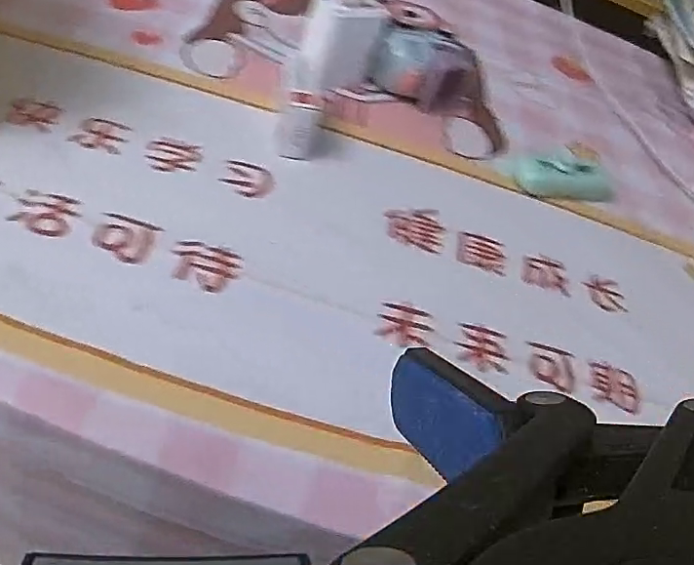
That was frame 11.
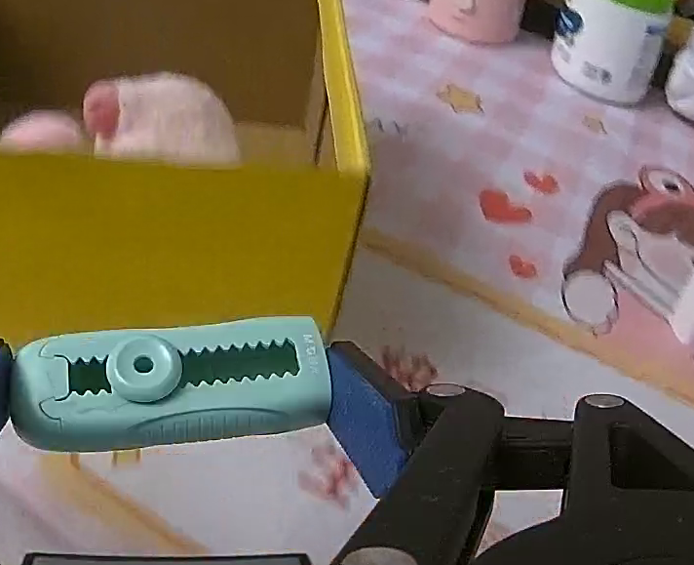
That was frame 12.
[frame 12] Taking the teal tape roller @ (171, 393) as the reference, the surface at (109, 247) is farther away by 4 in.
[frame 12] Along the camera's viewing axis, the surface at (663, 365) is 15 in out.
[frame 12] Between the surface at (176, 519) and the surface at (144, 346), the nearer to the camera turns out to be the surface at (144, 346).
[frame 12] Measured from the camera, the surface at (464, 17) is 24 in away.
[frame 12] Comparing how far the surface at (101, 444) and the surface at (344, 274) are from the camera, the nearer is the surface at (101, 444).
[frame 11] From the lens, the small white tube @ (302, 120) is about 14 in away.
